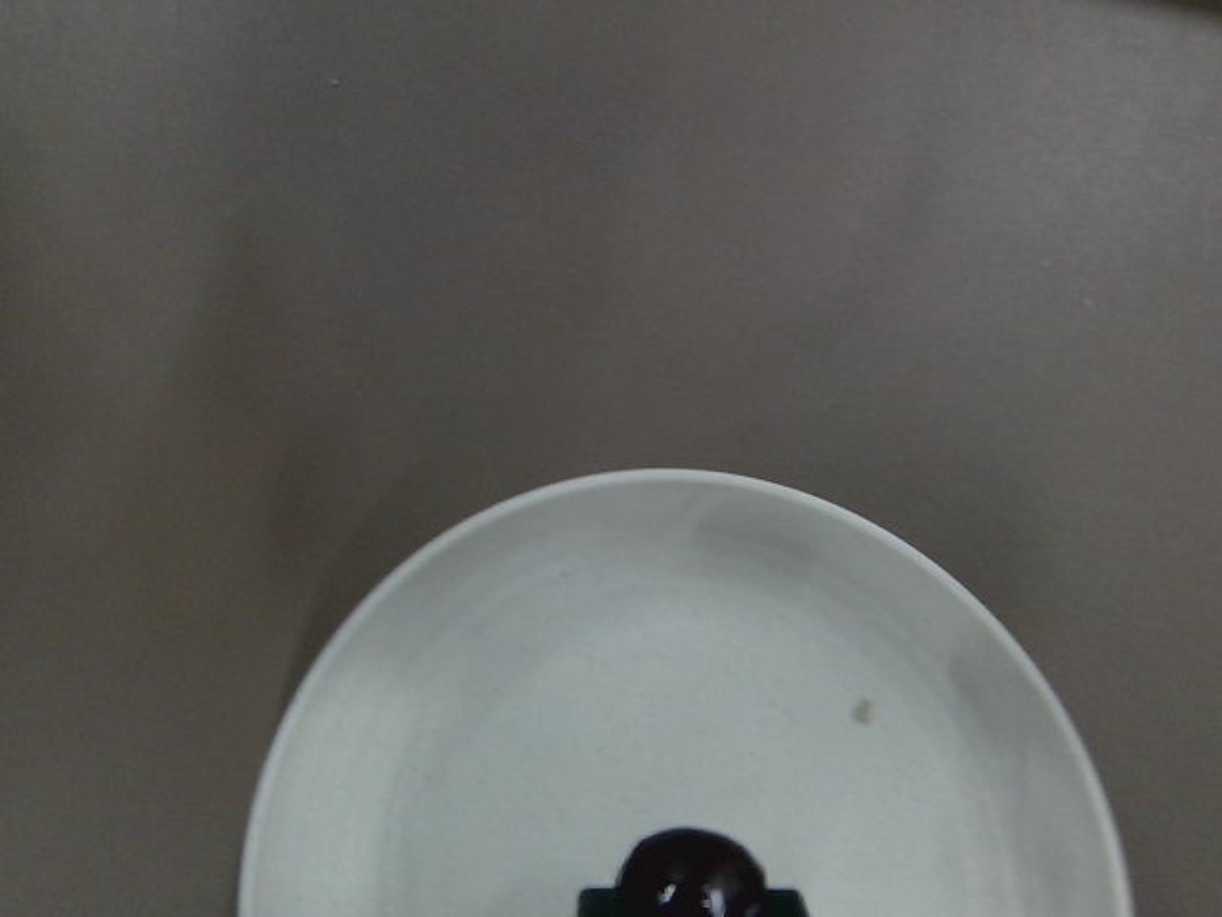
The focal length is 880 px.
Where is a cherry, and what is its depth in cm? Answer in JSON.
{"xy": [692, 870], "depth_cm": 15.2}
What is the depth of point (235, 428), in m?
0.256
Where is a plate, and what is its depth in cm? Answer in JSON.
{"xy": [573, 728], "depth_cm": 23.2}
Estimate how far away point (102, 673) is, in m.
0.250
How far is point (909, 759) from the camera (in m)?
0.222
